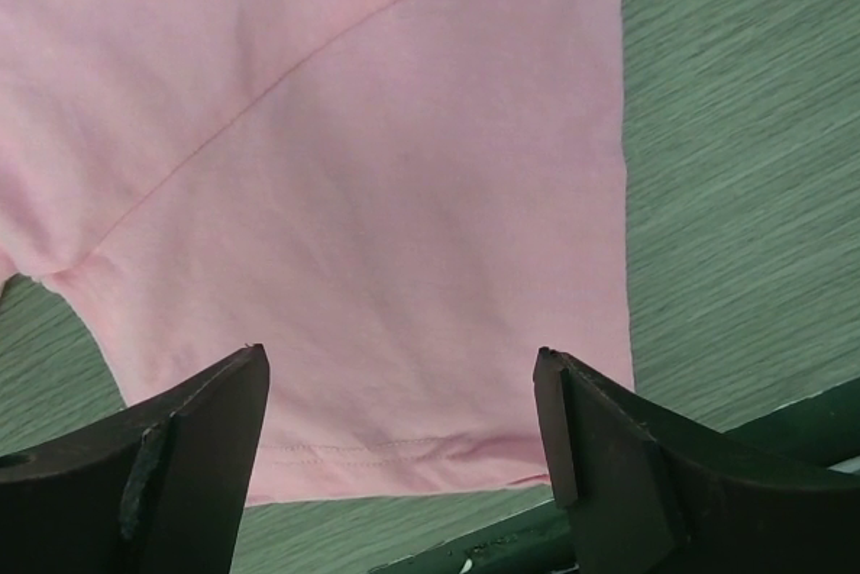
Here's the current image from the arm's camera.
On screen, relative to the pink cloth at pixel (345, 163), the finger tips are lower.
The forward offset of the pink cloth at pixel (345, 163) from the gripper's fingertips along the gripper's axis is 6.8 centimetres.
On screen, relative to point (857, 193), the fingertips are lower.
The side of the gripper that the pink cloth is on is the left.
